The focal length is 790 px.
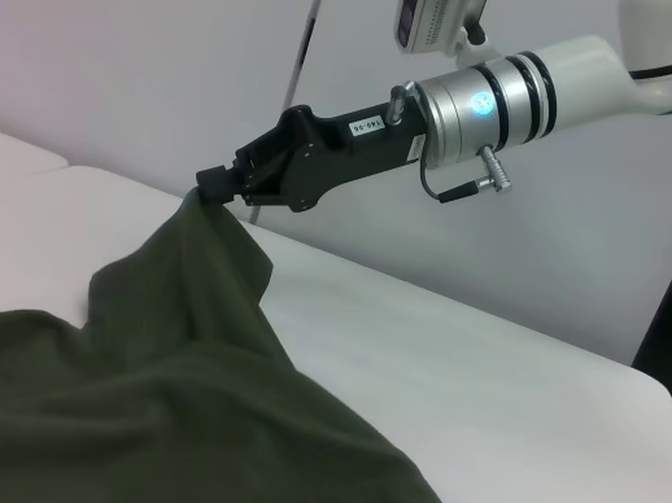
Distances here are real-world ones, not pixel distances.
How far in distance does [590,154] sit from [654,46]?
0.207 metres

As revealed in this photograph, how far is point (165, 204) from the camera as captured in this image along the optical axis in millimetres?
745

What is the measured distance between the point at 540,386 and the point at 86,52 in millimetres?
522

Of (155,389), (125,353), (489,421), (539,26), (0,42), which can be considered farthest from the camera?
(0,42)

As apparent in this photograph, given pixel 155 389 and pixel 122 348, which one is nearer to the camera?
pixel 155 389

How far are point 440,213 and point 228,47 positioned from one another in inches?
9.83

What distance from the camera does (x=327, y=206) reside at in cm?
75.7

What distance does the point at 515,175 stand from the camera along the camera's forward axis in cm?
71.8

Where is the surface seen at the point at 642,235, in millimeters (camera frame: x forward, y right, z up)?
(711, 276, 15)

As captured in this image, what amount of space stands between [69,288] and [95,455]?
0.204 meters

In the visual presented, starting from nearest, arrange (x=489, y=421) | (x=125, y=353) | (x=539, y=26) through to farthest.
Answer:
(x=125, y=353)
(x=489, y=421)
(x=539, y=26)

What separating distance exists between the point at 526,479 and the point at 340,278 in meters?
0.283

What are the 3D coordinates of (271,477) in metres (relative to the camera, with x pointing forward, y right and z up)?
(0.359, -0.029, -0.102)

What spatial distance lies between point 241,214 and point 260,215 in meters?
0.018

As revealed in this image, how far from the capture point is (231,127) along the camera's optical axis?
756mm

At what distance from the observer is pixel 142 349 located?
1.483 ft

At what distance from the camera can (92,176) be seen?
75.6cm

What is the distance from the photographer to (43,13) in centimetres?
77.1

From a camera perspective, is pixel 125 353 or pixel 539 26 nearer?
pixel 125 353

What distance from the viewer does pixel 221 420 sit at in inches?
14.59

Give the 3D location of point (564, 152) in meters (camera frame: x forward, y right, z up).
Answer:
(0.701, 0.203, 0.088)

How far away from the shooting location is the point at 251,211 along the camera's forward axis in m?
0.771

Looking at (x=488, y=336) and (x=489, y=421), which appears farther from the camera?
(x=488, y=336)
